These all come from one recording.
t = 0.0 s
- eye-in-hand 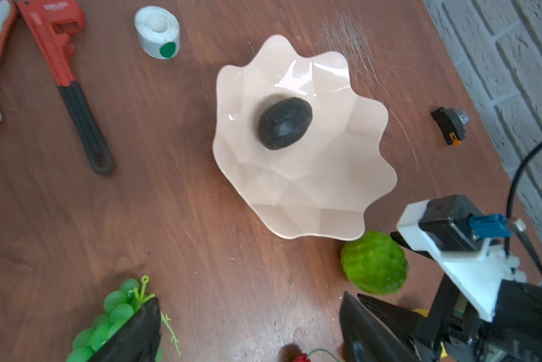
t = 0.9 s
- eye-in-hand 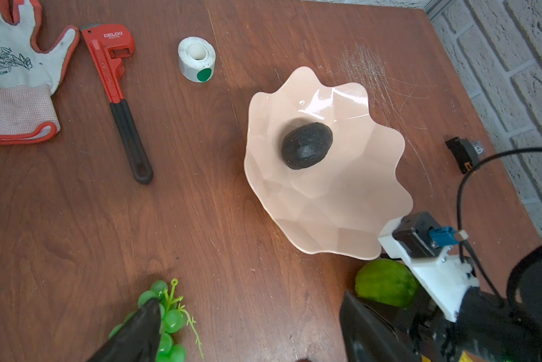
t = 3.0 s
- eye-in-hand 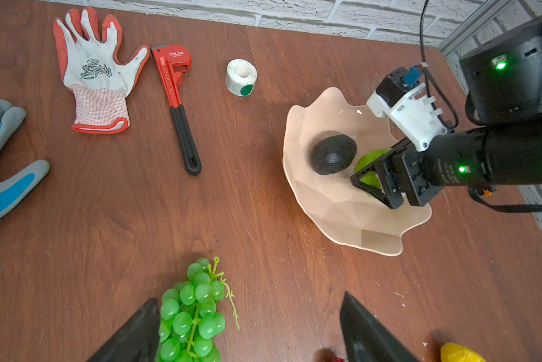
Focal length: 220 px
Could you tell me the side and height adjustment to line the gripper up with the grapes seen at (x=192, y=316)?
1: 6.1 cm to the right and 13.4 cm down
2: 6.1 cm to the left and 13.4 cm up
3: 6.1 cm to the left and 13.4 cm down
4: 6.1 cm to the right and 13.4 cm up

3

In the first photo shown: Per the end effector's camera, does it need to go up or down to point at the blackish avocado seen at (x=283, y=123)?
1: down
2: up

2

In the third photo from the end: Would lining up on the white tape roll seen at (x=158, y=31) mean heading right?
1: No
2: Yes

1

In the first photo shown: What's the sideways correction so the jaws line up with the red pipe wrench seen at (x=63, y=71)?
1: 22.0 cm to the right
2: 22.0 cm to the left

2

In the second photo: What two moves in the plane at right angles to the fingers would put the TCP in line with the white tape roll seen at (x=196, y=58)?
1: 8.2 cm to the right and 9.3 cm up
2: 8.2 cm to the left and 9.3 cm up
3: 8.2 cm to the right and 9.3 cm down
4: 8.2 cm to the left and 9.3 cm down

2

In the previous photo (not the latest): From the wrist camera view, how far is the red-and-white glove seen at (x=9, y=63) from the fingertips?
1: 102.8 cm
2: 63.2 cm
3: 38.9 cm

3

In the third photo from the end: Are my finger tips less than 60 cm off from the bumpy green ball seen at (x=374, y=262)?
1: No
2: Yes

2

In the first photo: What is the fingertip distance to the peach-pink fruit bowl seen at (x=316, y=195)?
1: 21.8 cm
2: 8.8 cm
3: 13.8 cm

1

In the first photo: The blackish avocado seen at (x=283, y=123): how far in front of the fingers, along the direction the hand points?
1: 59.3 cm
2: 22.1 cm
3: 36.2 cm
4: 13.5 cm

2

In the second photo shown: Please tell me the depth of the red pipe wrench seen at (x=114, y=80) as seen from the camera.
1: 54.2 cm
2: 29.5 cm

2

